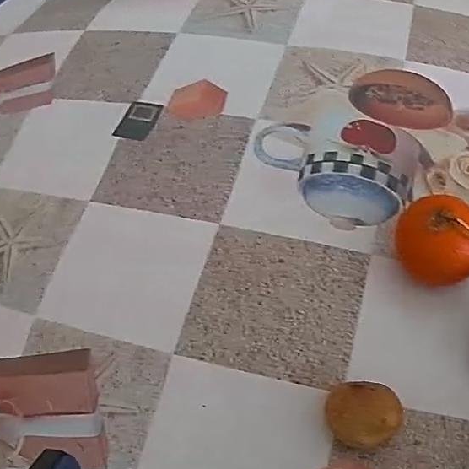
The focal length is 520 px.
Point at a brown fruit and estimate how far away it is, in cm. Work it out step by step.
Location: (366, 414)
Edges: (324, 415), (403, 415)
Size in pixels = 403 - 324 = 79 px
Actual size ≈ 2.7 cm
Distance from the camera = focal length × actual size / size in pixels = 520 × 2.7 / 79 = 17.8 cm
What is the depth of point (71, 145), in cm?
24.5
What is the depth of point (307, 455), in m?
0.18
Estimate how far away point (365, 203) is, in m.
0.23
